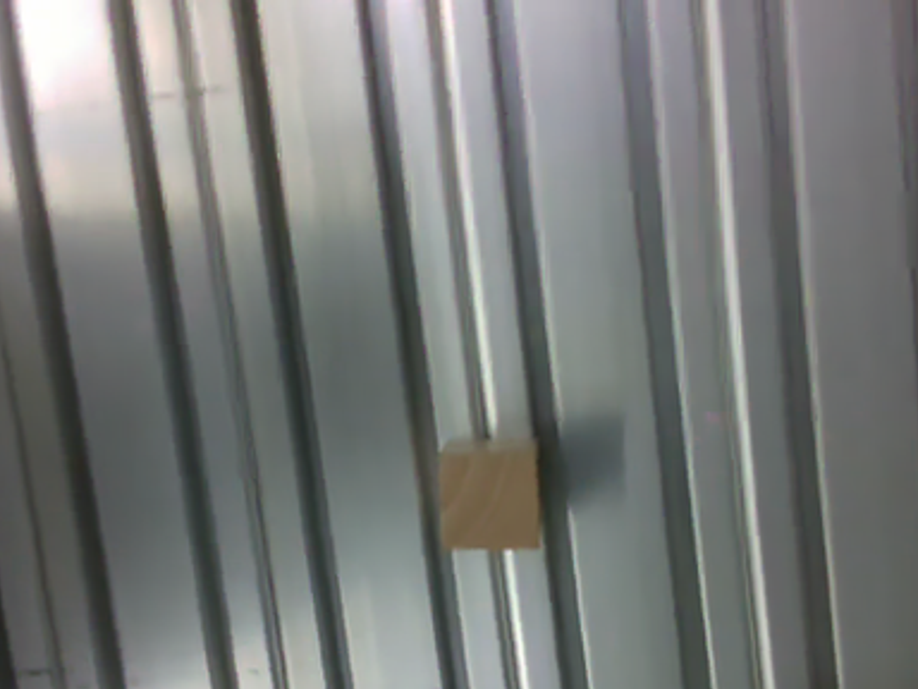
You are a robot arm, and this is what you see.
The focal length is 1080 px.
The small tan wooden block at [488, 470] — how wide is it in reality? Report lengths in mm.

roughly 30 mm

